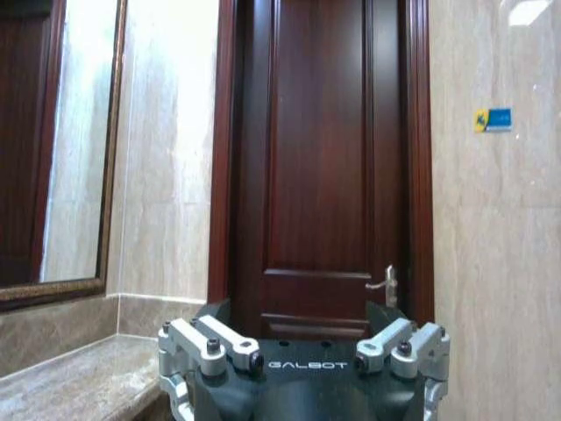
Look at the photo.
Question: Quick one: the surface at (x=27, y=304) nearer the lens than the surface at (x=300, y=179)?
Answer: yes

Question: depth from camera for the surface at (x=88, y=253)
[mm]
Answer: 1184 millimeters

Question: If I'm looking through this camera, how far away is the surface at (x=163, y=300), in mm?
Answer: 1114 millimeters

Question: Where along the depth axis is the surface at (x=256, y=228), counting from the camera, in mm?
Answer: 1216 millimeters

Question: Quick one: depth of the surface at (x=443, y=87), in mm?
Answer: 1088 millimeters

Question: From the camera, how far is the surface at (x=130, y=129), in mm?
Answer: 1230 millimeters

Question: Q: distance between the surface at (x=27, y=304) and the surface at (x=130, y=129), in mm?
Answer: 647 millimeters

Question: How far do you reckon the surface at (x=256, y=228) is from the surface at (x=300, y=179), in mm?
Answer: 245 millimeters

